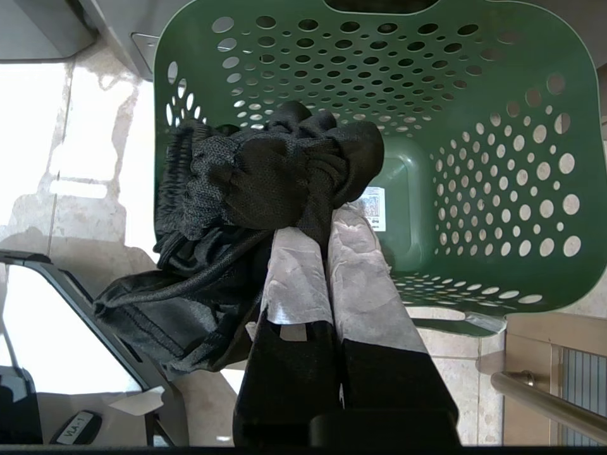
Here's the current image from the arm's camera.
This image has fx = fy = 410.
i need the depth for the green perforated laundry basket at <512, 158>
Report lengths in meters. 0.471 m
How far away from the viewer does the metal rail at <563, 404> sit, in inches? 17.4 in
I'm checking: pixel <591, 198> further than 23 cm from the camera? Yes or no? yes
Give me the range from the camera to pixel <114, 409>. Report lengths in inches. 14.5 in
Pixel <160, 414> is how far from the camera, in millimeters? 397 mm
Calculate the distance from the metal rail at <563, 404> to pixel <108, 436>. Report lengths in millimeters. 458 mm
